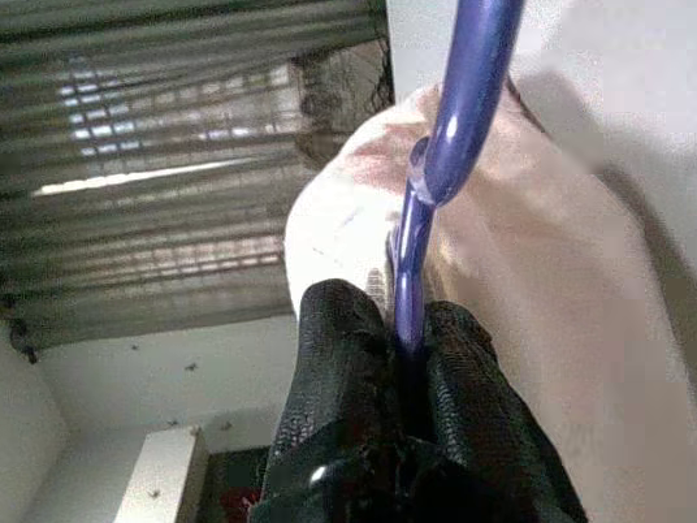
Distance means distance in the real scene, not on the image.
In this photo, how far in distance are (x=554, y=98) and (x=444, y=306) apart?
15.5 centimetres

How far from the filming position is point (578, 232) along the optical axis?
0.162 m

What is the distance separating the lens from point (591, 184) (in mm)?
169

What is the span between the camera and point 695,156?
0.439ft

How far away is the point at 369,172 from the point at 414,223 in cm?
6.7

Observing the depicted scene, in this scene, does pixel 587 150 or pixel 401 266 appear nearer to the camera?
pixel 401 266

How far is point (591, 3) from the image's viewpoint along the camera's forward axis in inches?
6.81

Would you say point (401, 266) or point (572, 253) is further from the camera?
point (572, 253)

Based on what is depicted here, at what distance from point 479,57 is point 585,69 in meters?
0.146

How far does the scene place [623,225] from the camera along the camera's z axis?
6.29 inches

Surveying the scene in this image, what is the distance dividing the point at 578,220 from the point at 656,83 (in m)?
0.043

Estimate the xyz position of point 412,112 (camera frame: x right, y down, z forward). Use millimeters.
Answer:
(22, -51, 181)

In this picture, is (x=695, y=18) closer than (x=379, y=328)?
No

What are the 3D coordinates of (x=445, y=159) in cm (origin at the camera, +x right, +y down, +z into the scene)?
(1.2, -1.3, 6.5)

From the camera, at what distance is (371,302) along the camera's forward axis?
8.7 centimetres

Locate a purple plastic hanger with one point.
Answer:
(458, 108)

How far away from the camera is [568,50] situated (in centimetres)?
19.1

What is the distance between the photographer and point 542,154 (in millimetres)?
177
